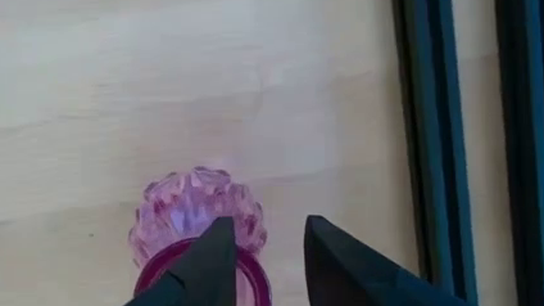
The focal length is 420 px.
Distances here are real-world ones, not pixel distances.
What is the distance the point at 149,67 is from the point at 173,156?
0.150ft

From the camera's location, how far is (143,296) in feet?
0.211

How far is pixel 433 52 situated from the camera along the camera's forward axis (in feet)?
0.718

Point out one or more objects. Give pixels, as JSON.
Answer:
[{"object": "pink vase", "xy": [198, 212]}]

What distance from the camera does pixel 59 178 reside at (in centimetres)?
19.9

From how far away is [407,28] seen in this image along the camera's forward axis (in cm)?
22.0

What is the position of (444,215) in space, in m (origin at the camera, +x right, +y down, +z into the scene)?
(0.087, 0.032, 0.224)

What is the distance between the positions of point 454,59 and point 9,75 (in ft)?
0.720

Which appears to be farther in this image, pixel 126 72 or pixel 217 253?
pixel 126 72

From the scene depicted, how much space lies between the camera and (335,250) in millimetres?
86

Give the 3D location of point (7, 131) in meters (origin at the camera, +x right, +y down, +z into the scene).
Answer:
(-0.132, -0.011, 0.193)

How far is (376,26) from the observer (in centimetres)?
22.2

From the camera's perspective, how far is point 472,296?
0.231 meters

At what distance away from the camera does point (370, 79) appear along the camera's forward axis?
224 millimetres

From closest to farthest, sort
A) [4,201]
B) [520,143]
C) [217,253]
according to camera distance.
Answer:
[217,253], [4,201], [520,143]

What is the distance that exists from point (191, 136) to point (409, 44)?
0.119m

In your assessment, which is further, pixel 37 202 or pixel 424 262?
pixel 424 262

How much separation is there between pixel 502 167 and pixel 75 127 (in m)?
0.225
